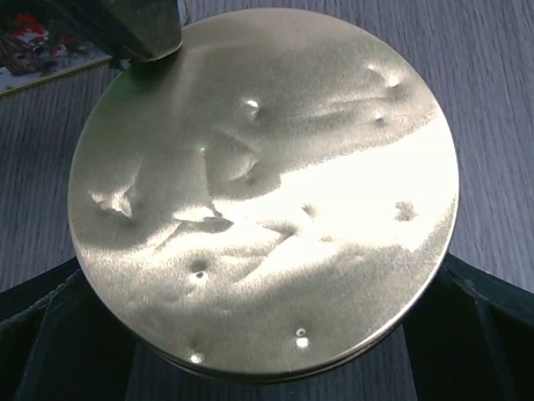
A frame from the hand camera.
The real-world width of the round gold lid is close to 7.8 centimeters.
